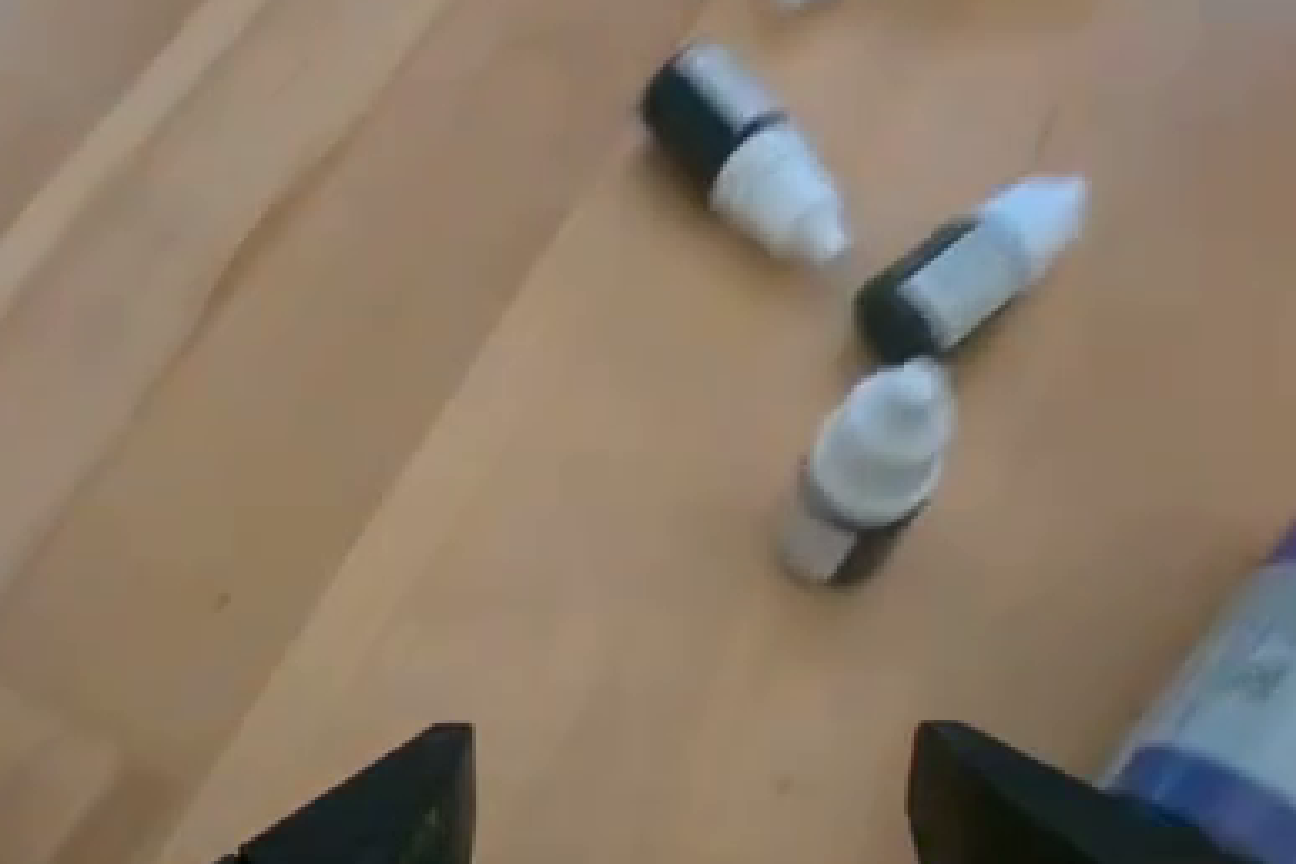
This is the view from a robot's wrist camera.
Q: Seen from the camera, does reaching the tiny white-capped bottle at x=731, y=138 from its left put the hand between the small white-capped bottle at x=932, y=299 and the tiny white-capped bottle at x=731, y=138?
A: no
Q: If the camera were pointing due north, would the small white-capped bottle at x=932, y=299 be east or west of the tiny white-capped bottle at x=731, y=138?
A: east
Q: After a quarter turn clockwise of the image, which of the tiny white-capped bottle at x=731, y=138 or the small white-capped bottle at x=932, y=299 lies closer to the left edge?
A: the small white-capped bottle
